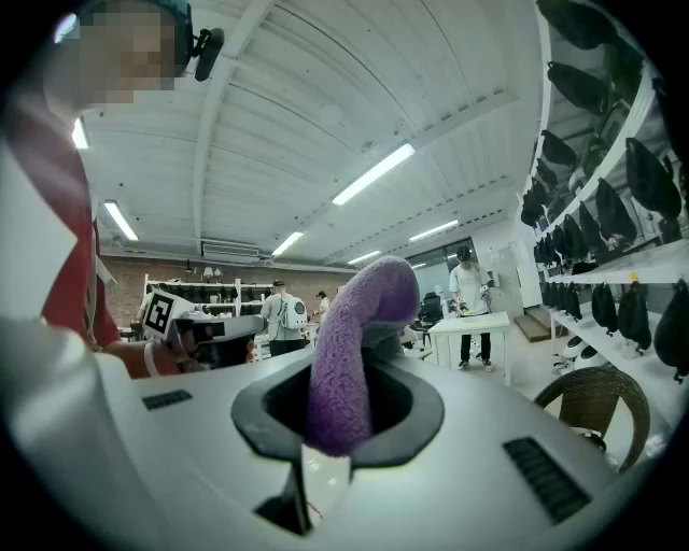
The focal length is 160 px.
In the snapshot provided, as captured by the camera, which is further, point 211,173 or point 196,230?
point 196,230

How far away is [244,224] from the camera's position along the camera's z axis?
9.473ft

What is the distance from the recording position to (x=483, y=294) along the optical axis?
1.655 meters

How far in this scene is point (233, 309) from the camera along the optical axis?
331.1 cm

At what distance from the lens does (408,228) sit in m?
3.623

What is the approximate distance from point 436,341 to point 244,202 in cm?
329.7

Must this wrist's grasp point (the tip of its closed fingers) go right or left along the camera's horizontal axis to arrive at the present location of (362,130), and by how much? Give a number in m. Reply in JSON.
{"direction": "right", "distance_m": 0.208}

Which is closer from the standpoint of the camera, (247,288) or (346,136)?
(346,136)

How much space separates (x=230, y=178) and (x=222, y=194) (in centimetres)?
39.6

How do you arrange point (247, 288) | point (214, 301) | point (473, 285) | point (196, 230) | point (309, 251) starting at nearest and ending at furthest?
1. point (473, 285)
2. point (196, 230)
3. point (214, 301)
4. point (247, 288)
5. point (309, 251)

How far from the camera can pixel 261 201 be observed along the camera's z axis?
2361 mm

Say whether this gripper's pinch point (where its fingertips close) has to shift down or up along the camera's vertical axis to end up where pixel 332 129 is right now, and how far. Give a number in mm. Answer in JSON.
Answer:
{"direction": "up", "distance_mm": 1537}

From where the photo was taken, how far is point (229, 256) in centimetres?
348.4

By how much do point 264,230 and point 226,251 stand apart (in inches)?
42.07

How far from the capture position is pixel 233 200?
2.181m

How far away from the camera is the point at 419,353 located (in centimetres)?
175.7

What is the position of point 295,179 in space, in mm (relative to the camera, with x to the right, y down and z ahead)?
(-674, -1259, 2048)

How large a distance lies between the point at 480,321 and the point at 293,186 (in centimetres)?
293.2

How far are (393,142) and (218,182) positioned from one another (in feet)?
7.736

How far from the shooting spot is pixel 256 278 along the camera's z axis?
428.0 centimetres

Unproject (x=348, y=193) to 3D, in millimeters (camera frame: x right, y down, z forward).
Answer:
(57, -970, 1954)

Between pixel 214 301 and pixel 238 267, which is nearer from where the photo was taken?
pixel 214 301

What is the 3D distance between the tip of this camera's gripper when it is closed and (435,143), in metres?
2.221

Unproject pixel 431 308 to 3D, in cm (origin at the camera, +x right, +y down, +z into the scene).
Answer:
(251.4, 112.8, 427.7)

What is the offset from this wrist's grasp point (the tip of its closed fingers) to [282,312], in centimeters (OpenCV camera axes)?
(-79.5, 51.6, 190.6)

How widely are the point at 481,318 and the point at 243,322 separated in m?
2.186

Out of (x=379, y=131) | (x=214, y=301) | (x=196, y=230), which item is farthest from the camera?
(x=214, y=301)
